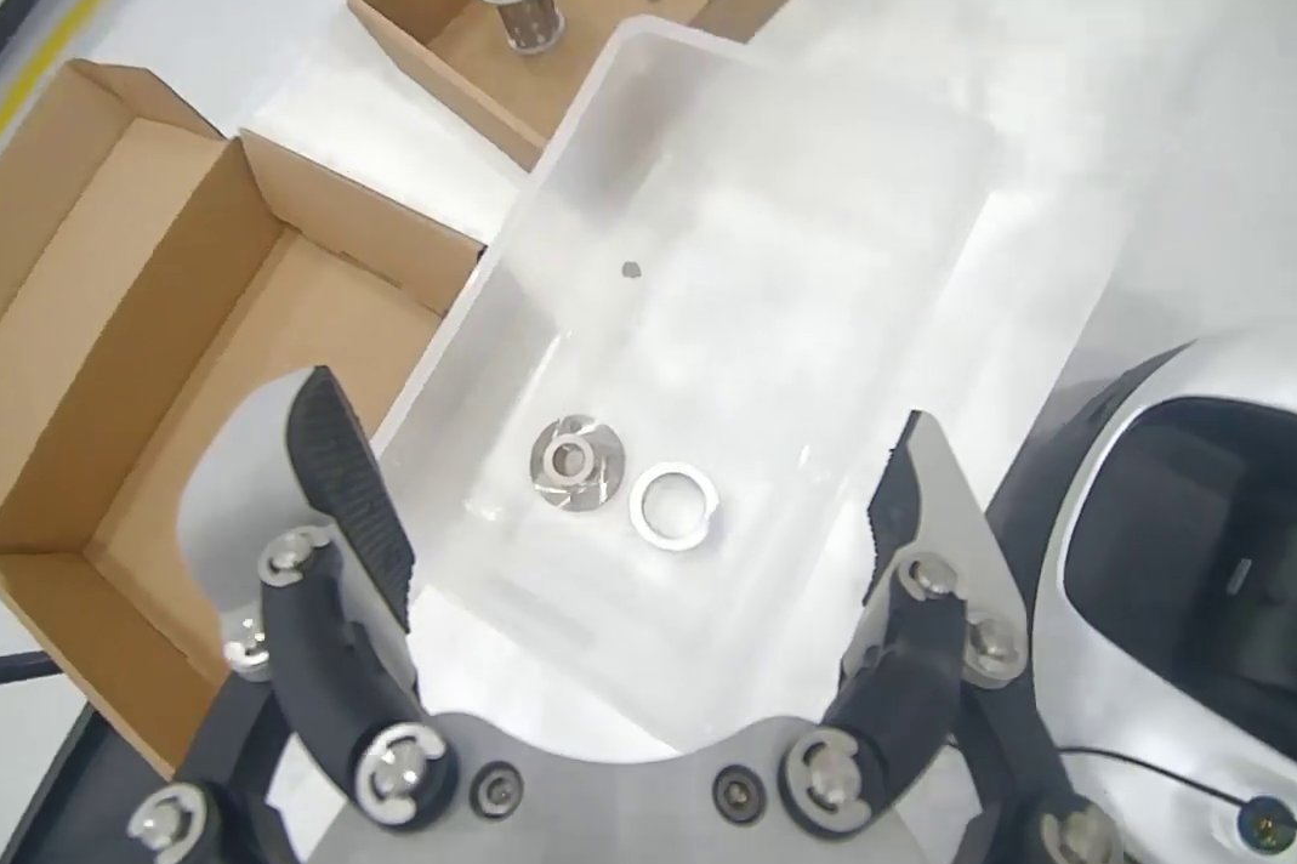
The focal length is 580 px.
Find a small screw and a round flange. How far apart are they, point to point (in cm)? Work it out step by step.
Small screw: pixel (737, 788), depth ≈ 6.1 cm
Round flange: pixel (575, 459), depth ≈ 34.3 cm
Offset across the image ≈ 2.5 cm
Depth offset = 34.3 − 6.1 = 28.2 cm
Distance = √(offset across the image² + depth offset²) = √(2.5² + 28.2²) = 28.3 cm
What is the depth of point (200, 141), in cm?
38.7
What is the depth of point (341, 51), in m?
0.439
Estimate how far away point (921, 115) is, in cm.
27.7
